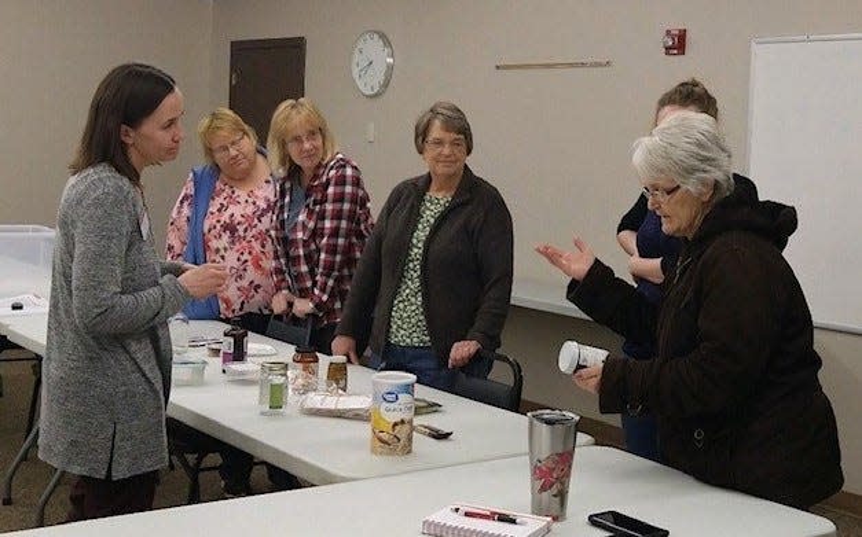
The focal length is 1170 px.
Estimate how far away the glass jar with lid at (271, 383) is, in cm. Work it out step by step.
Opposite edges: (274, 361), (273, 412)
Real size ≈ 12.9 cm
Size in pixels = √((274 - 273)² + (412 - 361)²) = 51 px
Depth = focal length × real size / size in pixels = 1170 × 12.9 / 51 = 295.9 cm
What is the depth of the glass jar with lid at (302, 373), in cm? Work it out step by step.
Opposite edges: (305, 346), (303, 394)
Real size ≈ 12.9 cm
Size in pixels = √((305 - 303)² + (394 - 346)²) = 48 px
Depth = focal length × real size / size in pixels = 1170 × 12.9 / 48 = 314.4 cm
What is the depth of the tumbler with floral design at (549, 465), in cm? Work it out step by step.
Opposite edges: (553, 409), (553, 520)
Real size ≈ 19.5 cm
Size in pixels = 520 - 409 = 111 px
Depth = focal length × real size / size in pixels = 1170 × 19.5 / 111 = 205.5 cm
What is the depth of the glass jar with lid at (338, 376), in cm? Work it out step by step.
Opposite edges: (337, 355), (336, 392)
Real size ≈ 9.7 cm
Size in pixels = √((337 - 336)² + (392 - 355)²) = 37 px
Depth = focal length × real size / size in pixels = 1170 × 9.7 / 37 = 306.7 cm
